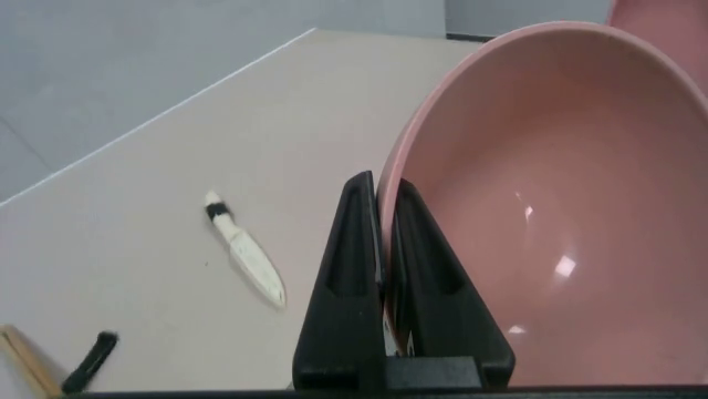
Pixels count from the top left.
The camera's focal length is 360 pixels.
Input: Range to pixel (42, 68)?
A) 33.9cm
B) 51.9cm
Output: B
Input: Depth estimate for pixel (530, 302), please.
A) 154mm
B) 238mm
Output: A
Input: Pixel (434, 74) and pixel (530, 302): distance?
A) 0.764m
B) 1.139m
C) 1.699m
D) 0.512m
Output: D
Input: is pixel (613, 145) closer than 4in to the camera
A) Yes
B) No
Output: B
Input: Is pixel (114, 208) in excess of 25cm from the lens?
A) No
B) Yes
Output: B
